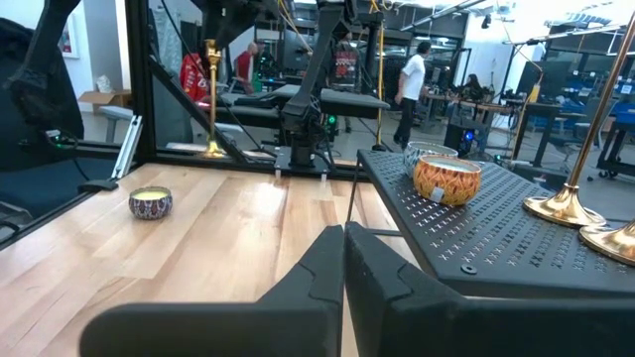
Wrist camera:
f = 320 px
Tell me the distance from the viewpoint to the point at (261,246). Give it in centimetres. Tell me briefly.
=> Roughly 45.8 centimeters.
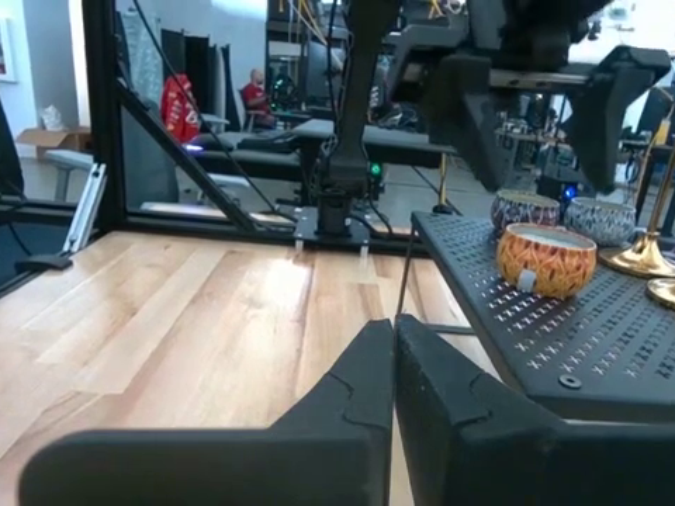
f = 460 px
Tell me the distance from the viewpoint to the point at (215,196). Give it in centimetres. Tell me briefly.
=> Roughly 75.3 centimeters.
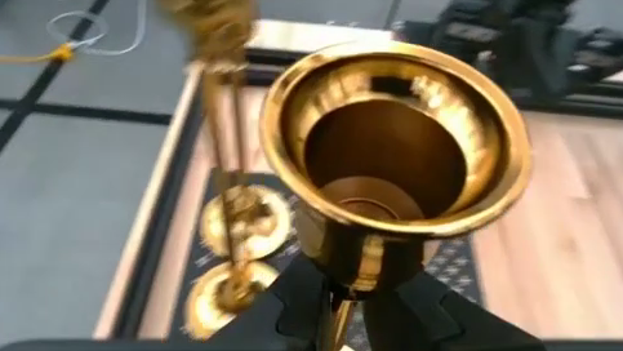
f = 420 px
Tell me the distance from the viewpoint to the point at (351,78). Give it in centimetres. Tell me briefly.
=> Roughly 8.8 centimeters.
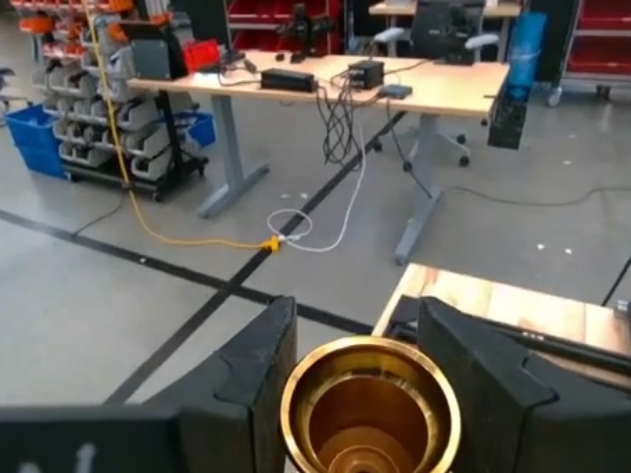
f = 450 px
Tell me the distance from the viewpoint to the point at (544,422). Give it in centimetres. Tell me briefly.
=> Roughly 5.6 centimeters.
